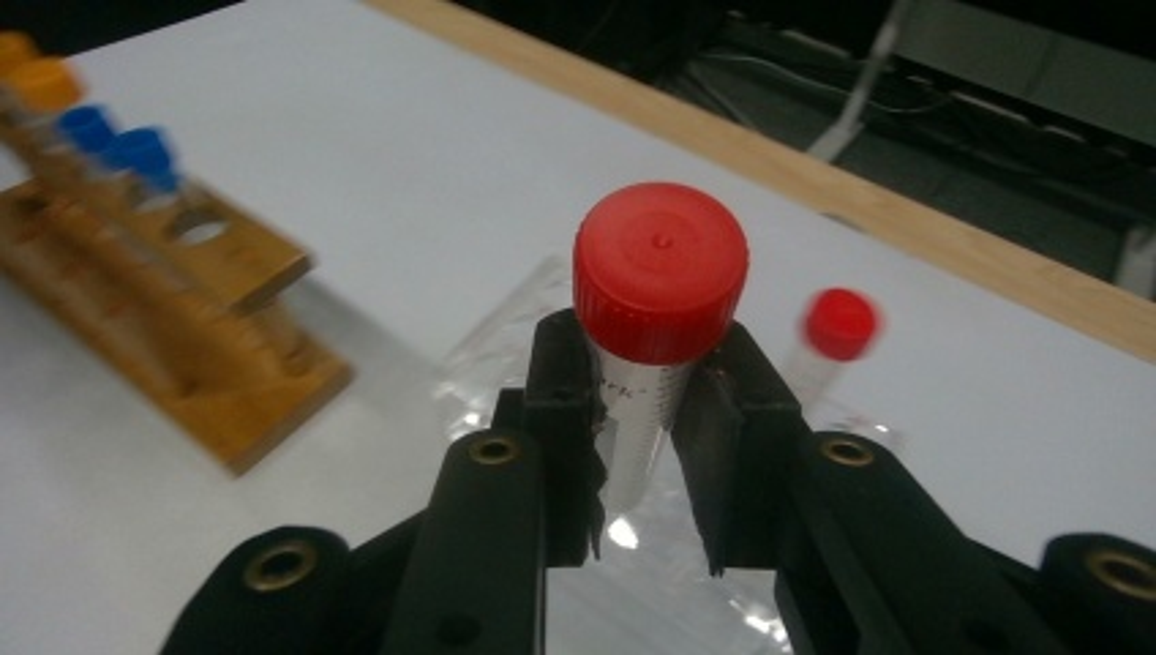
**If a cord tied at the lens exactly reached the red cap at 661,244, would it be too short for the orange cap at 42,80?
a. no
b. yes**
b

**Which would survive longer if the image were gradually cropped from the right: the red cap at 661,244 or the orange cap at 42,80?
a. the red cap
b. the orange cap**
b

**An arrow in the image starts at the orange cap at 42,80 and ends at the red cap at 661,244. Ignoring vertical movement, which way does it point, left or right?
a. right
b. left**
a

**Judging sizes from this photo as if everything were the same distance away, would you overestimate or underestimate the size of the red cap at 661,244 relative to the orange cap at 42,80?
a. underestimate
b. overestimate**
b

